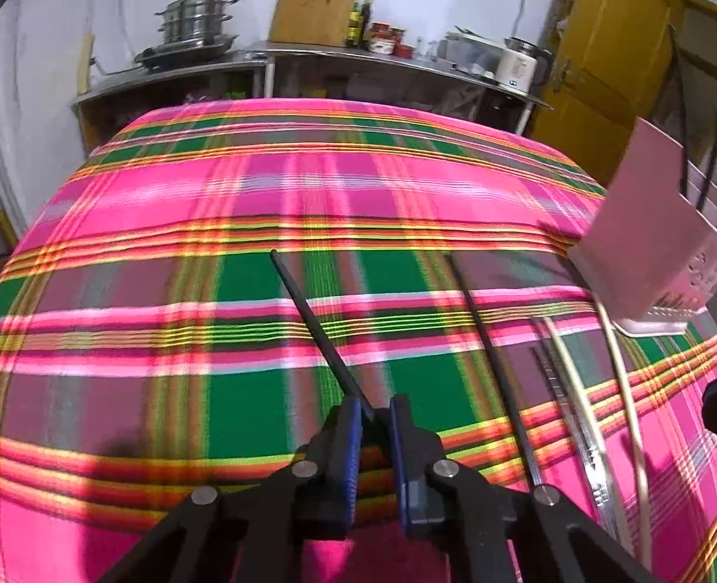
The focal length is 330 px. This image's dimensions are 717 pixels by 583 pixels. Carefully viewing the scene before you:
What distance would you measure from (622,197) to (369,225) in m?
0.195

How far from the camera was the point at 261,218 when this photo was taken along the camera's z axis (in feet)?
0.659

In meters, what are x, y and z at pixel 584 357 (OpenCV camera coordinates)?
(0.137, 0.038, 0.161)

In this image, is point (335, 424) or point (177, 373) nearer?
point (335, 424)

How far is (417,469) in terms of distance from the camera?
75mm

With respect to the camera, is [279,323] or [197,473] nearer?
[197,473]

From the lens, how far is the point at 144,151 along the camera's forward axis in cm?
26.6

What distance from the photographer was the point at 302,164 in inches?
10.23

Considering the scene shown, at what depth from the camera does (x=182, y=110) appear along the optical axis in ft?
1.231

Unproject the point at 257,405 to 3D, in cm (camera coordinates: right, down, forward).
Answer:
(-4.1, 4.5, 12.1)

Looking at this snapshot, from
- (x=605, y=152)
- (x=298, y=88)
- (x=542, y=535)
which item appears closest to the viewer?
(x=542, y=535)

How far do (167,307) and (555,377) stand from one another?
8.10 inches

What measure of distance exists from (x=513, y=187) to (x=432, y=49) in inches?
53.58

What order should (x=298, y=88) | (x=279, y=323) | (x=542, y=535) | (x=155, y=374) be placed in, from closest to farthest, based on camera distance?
(x=542, y=535) < (x=155, y=374) < (x=279, y=323) < (x=298, y=88)

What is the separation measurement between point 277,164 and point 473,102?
4.901 feet

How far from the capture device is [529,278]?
202 millimetres

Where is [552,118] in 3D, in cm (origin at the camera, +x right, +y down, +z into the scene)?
(88.4, -84.1, 117.8)

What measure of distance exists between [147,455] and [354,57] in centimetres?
114.9

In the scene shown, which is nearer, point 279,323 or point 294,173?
point 279,323

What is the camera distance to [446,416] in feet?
0.423

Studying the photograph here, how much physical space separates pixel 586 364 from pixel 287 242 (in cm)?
19.4

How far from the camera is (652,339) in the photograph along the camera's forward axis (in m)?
0.187

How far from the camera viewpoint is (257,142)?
11.31 inches
